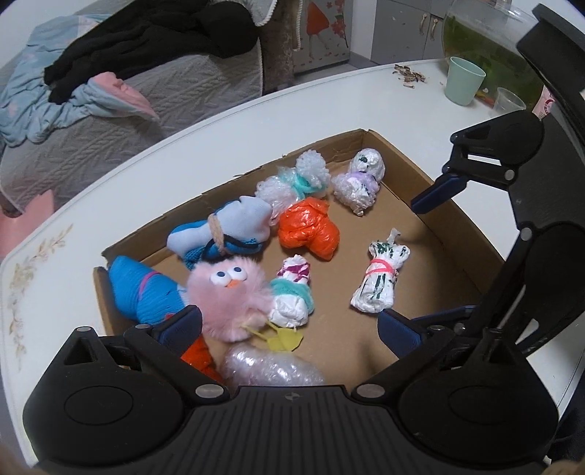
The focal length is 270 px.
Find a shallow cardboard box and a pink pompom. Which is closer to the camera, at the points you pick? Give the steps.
Shallow cardboard box: at (452, 266), depth ≈ 24.5 cm
Pink pompom: at (230, 302), depth ≈ 18.7 cm
Compare the depths: 18.7 < 24.5
Closer: pink pompom
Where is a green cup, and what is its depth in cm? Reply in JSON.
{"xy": [466, 76], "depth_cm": 34.5}
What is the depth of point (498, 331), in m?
0.079
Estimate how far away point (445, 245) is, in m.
0.253
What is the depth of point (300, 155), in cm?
25.9
